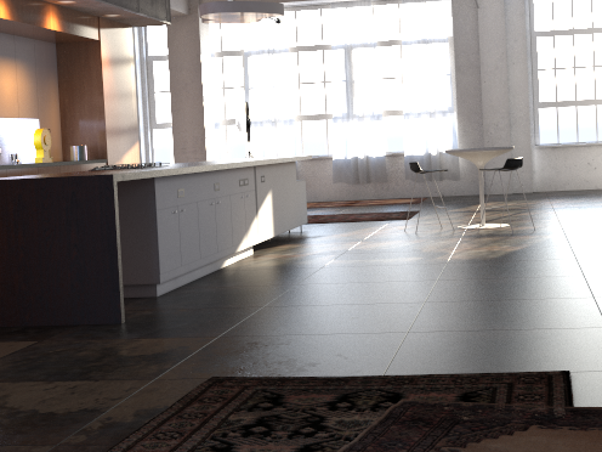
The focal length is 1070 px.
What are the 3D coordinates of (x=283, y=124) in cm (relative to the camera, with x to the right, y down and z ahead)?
(-33, -195, 2059)

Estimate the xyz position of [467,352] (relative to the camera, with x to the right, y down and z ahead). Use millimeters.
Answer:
(840, 636, 5386)

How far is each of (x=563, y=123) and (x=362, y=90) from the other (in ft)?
12.6

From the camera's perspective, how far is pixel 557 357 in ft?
16.8

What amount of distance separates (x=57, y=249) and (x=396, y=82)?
13971 millimetres

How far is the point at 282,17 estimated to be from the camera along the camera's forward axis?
807 inches

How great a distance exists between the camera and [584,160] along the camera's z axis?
1977 centimetres

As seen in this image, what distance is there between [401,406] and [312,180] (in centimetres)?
1647

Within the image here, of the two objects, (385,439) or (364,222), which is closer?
(385,439)

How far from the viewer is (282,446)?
12.6 ft

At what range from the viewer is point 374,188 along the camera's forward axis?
20.4 m

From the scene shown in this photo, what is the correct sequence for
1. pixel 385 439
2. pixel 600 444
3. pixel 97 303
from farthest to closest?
pixel 97 303
pixel 385 439
pixel 600 444

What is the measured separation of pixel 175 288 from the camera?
8624mm

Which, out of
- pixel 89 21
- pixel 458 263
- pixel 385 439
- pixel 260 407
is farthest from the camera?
pixel 89 21

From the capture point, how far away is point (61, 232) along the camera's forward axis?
7036mm

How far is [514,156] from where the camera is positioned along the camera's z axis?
19.8 m

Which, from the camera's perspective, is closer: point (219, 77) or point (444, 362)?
point (444, 362)

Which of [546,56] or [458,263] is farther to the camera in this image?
[546,56]

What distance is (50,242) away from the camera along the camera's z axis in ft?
23.2

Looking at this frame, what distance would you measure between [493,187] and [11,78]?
10.6 meters

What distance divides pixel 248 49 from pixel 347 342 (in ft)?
50.4

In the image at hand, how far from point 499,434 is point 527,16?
16984mm

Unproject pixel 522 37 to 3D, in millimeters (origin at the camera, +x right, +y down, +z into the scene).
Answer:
(4105, -3499, 19632)
